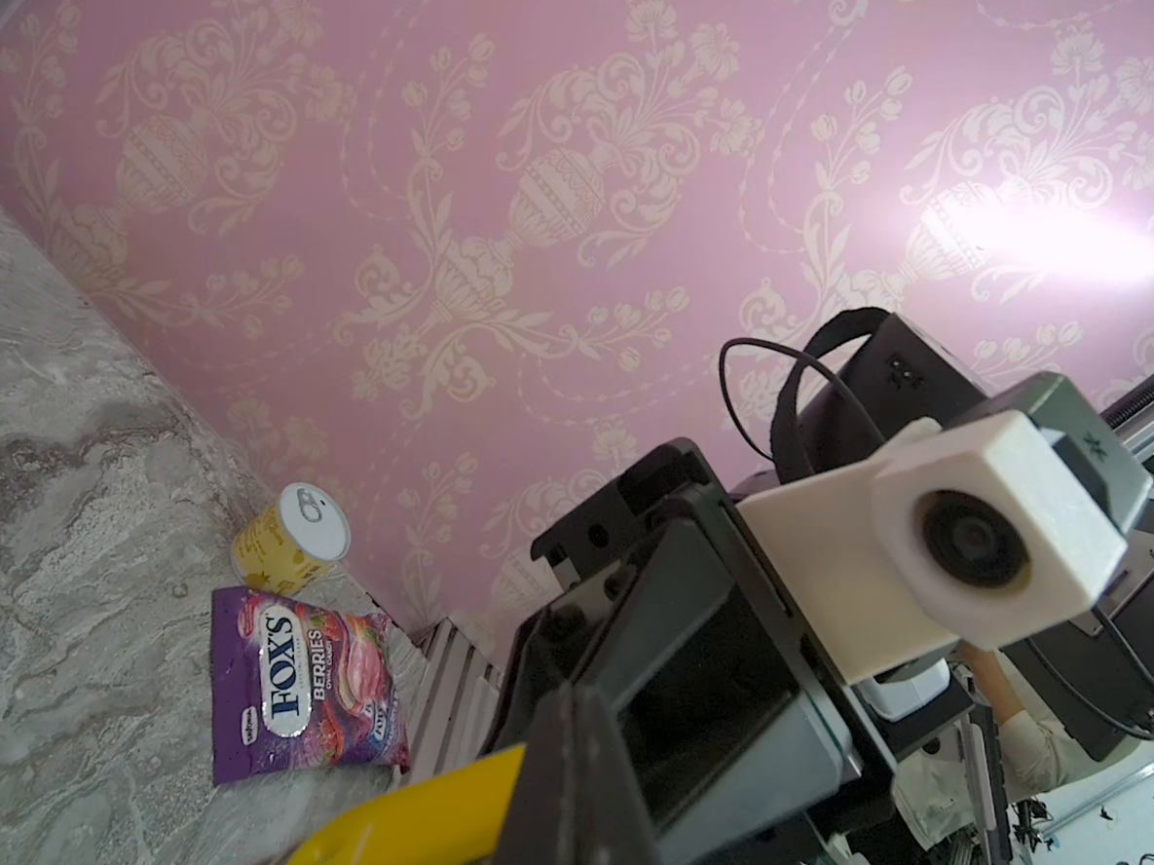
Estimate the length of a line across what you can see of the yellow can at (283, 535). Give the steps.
Actual span ≈ 7.1 cm
Edge pixels: (261, 513), (323, 576)
Span in the image = √((323 − 261)² + (576 − 513)²) = 88 px
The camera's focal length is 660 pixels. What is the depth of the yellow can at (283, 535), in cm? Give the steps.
Depth = focal length × actual span ÷ span in the image = 660 × 7.1 ÷ 88 = 53.2 cm
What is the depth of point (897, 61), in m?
0.609
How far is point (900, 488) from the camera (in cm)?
13.2
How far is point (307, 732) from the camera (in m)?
0.480
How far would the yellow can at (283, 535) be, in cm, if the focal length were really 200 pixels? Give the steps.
Depth = focal length × actual span ÷ span in the image = 200 × 7.1 ÷ 88 = 16.1 cm
